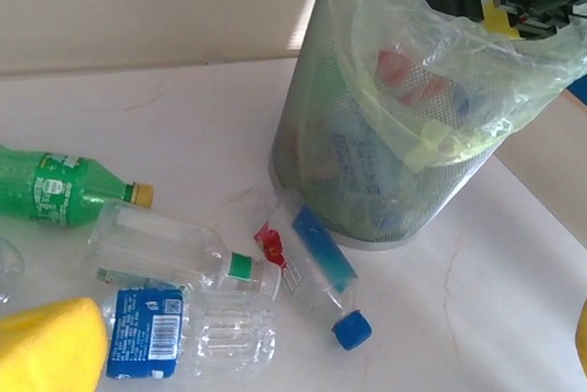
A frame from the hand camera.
> Ignoring left-right and up-down, how far ahead of the fingers along the approach axis is the blue label at (146,334)? Measure in cm.
17
> Find: distance between gripper tips and the green bottle at (30,182). Measure in cm.
38
> Is the blue label at (146,334) to your left, gripper-wise?
Yes.
> In the wrist cam, what up/down offset separates the end effector's pointing axis from the blue label at (146,334)? Measure in cm. Use signs: + is up.
-19
